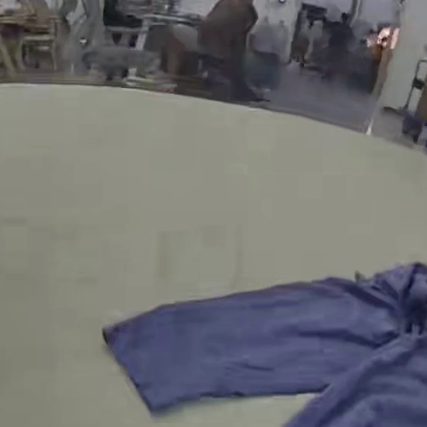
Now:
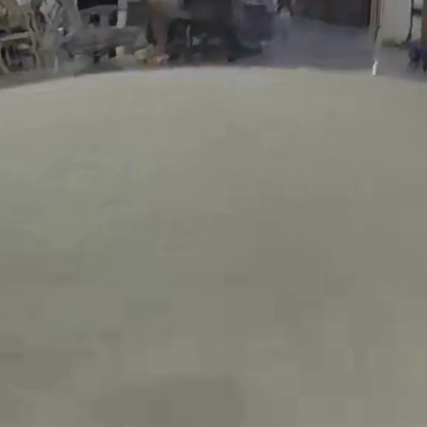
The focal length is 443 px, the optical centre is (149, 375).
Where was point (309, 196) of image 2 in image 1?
[241, 190]
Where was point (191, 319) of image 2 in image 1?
[148, 230]
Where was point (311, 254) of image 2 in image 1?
[229, 216]
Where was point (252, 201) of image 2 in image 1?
[202, 186]
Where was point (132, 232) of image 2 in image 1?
[122, 189]
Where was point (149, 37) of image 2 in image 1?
[162, 64]
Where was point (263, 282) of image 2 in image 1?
[194, 223]
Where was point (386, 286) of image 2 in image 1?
[270, 236]
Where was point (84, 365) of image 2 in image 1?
[85, 239]
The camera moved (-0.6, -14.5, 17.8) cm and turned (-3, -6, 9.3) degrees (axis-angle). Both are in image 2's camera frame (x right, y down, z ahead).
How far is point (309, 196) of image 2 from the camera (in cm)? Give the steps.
Same point in image 1: (241, 190)
Lens distortion: too large to triangulate
Depth by eye ≈ 37.0 cm
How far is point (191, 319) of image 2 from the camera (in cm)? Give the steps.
Same point in image 1: (148, 230)
Lens distortion: too large to triangulate
Depth by eye ≈ 26.9 cm
